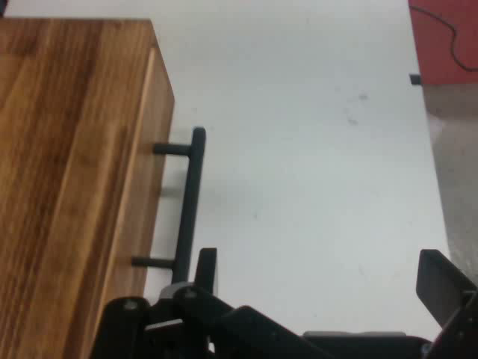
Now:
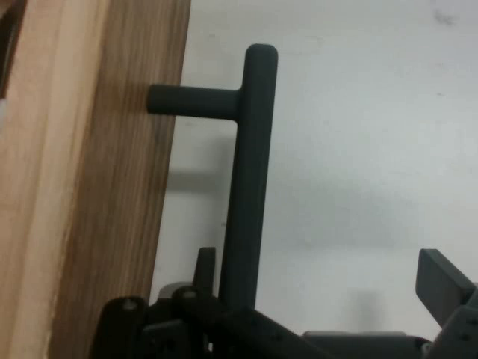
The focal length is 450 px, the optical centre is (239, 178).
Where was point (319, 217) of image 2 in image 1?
[300, 208]
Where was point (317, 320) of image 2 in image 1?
[301, 255]
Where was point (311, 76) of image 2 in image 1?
[293, 145]
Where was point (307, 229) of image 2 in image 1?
[295, 214]
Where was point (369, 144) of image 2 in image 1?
[322, 175]
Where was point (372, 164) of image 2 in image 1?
[324, 184]
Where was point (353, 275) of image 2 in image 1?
[317, 234]
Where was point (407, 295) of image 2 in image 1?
[343, 242]
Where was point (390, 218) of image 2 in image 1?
[333, 208]
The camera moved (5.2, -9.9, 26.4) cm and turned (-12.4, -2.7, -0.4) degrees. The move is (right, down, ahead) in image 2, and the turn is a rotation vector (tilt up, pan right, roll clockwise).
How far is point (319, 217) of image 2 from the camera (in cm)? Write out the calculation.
Match in image 1: (300, 208)
Lens distortion: small
Without the rotation = (300, 208) rotated by (12.4, 2.7, 0.4) degrees = (323, 110)
Disparity in y = 110 - 217 = -107 px
Pixels from centre = 110 - 178 = -68 px
Depth = (focal length * move down - pixels from centre * move ahead) / disparity = (450 * (-9.9) - (-68) * 26.4) / (-107) = (-4455 - (-1795.2)) / (-107) = -2659.8 / (-107) = 24.9 cm
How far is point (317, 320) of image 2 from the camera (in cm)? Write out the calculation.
Match in image 1: (301, 255)
Lens distortion: small
Without the rotation = (301, 255) rotated by (12.4, 2.7, 0.4) degrees = (322, 158)
Disparity in y = 158 - 320 = -162 px
Pixels from centre = 158 - 178 = -20 px
Depth = (focal length * move down - pixels from centre * move ahead) / disparity = (450 * (-9.9) - (-20) * 26.4) / (-162) = (-4455 - (-528)) / (-162) = -3927 / (-162) = 24.2 cm
